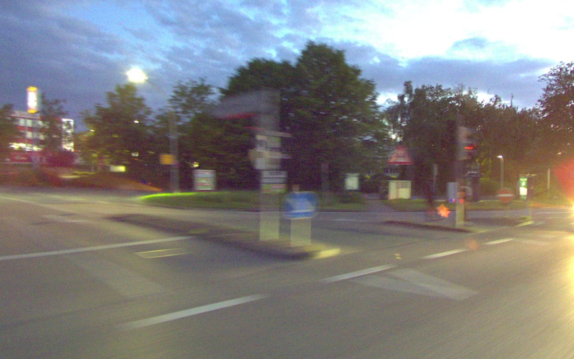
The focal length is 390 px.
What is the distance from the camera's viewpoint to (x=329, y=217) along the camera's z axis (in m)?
17.4

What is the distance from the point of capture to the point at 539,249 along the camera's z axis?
879cm

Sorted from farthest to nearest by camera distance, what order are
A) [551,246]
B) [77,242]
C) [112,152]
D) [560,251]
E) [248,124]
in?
[112,152] → [248,124] → [77,242] → [551,246] → [560,251]

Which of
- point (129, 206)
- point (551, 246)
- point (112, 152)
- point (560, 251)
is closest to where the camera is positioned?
point (560, 251)

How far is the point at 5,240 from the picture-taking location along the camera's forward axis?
1106 centimetres

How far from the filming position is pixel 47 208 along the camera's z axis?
2096cm

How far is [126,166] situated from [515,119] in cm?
6427

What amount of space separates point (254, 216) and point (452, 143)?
44.2m

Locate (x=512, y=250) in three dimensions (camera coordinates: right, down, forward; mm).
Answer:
(5192, 1580, 8757)

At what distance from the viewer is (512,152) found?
6820 cm

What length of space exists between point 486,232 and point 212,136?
21.5 meters

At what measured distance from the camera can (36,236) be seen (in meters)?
11.8

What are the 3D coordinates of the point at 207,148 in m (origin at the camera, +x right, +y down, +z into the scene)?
(-5.89, -2.20, 29.33)

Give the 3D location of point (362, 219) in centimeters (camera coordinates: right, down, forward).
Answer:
(325, 165, 1657)

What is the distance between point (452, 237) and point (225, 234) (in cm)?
660

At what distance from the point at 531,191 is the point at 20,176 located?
4852cm

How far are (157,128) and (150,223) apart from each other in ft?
108

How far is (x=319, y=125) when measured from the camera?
30.8 m

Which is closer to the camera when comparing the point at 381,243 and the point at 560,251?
the point at 560,251

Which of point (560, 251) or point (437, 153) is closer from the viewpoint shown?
point (560, 251)

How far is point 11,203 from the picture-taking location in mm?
23271

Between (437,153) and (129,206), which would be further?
(437,153)

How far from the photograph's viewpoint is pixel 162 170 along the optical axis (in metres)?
44.3
